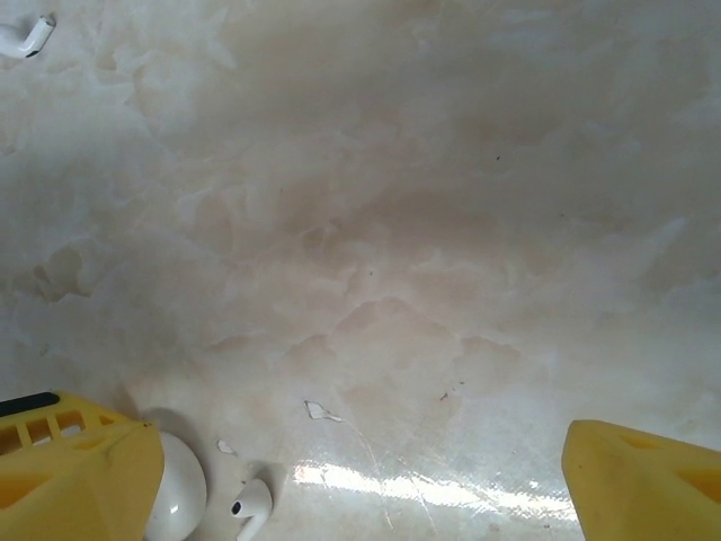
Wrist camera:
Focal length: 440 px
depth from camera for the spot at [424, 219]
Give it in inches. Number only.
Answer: 6.0
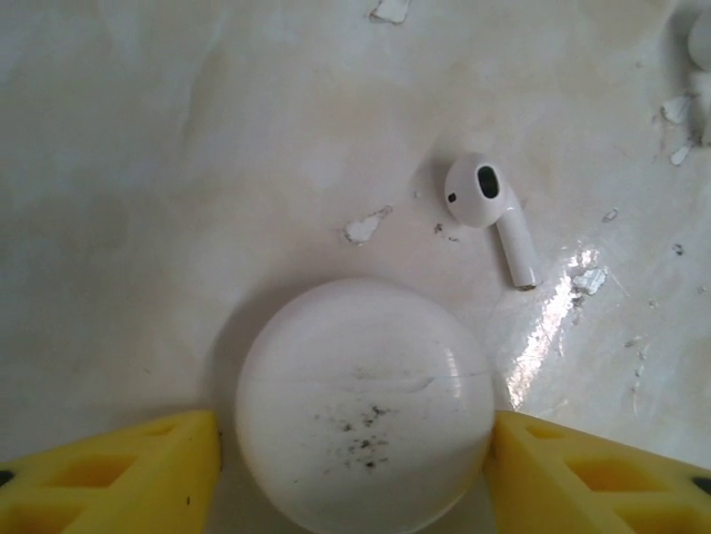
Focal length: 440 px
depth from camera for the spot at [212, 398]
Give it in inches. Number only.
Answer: 3.7
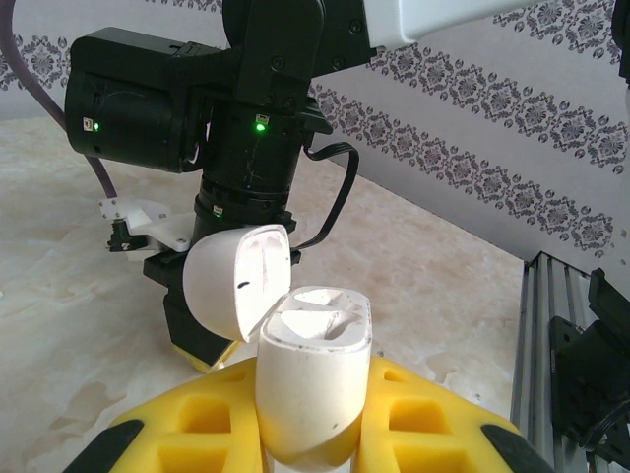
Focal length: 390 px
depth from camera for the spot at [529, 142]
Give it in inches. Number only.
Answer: 25.4
